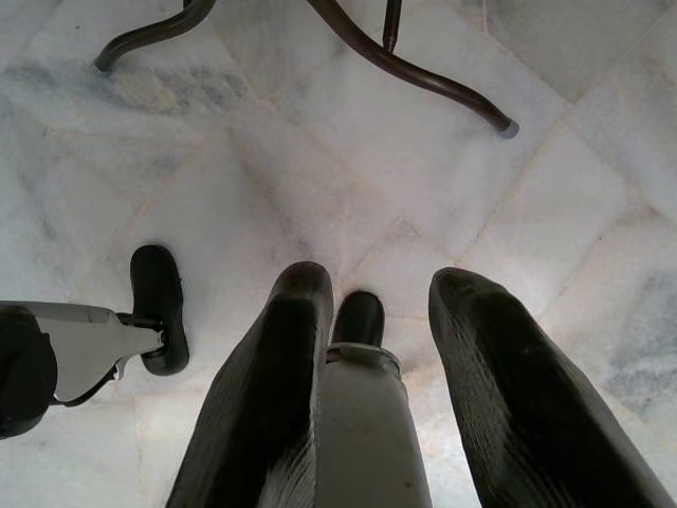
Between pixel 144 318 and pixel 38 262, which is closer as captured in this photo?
pixel 144 318

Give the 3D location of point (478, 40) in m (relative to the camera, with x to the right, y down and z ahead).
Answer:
(0.217, -0.323, 0.656)

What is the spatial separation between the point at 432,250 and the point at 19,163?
67.3 centimetres

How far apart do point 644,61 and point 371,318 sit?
0.57 meters

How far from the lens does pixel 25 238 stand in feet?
2.24

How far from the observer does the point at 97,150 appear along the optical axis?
67.7cm

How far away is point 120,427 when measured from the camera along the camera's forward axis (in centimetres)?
66.9

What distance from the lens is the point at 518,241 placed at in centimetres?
64.6

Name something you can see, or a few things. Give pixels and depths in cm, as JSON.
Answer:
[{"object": "tiled floor", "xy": [316, 159], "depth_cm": 66.1}]

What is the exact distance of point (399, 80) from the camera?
658 millimetres

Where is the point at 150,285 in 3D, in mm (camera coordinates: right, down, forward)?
(-278, 53, 630)

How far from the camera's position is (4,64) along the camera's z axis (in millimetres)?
690

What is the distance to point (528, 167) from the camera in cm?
64.7

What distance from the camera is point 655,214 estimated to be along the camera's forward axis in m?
0.64

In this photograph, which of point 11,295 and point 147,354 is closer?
point 147,354

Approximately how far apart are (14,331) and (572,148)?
2.352ft

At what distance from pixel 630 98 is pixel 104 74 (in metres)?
0.82
